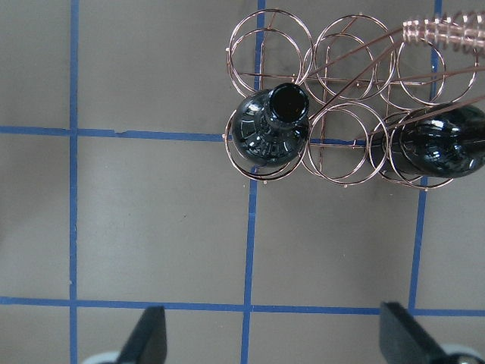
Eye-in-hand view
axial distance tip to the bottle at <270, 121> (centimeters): 8.3
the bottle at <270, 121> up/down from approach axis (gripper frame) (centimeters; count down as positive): -9.2
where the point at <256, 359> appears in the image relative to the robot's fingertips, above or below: below
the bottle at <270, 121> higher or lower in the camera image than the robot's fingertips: higher
